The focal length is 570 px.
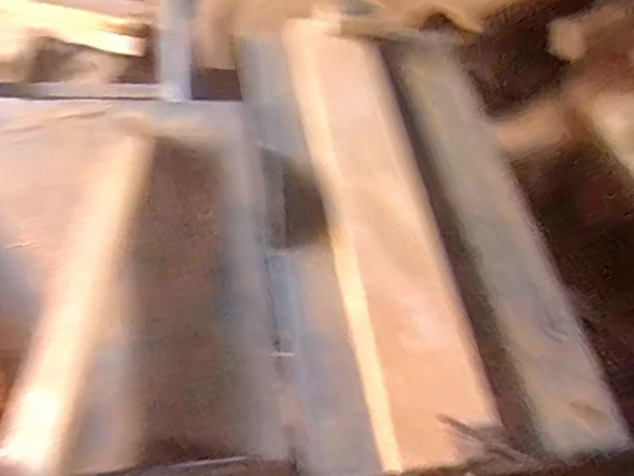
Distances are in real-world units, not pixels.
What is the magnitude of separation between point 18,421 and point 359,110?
70.6cm

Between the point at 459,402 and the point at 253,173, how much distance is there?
457 millimetres

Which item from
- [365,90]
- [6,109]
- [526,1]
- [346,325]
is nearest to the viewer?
[346,325]

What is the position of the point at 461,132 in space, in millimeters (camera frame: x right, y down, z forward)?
(292, -213, 1169)

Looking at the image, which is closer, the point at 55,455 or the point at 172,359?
the point at 55,455

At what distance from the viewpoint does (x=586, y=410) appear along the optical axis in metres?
0.76

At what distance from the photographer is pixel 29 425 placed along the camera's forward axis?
0.55 metres

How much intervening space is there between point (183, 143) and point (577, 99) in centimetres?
82.8

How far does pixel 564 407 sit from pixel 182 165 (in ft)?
2.18

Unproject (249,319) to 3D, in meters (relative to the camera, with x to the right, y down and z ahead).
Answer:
(-0.090, 0.109, 0.763)

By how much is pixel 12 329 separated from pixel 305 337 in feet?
1.23

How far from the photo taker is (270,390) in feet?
2.30

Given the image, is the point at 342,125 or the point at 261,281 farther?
the point at 342,125

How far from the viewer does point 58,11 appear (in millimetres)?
1726

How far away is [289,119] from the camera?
1.03 metres

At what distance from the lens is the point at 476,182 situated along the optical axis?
107.5 centimetres

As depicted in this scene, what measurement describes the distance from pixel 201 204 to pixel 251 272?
0.15 meters

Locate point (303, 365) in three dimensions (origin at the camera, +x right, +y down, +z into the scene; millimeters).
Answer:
(-17, 158, 713)

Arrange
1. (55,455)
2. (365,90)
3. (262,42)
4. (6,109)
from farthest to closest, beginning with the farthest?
1. (262,42)
2. (365,90)
3. (6,109)
4. (55,455)

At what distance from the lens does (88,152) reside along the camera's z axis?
35.00 inches

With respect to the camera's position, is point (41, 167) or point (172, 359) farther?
point (41, 167)

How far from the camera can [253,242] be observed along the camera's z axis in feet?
2.74

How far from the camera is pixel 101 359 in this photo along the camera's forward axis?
0.65 m
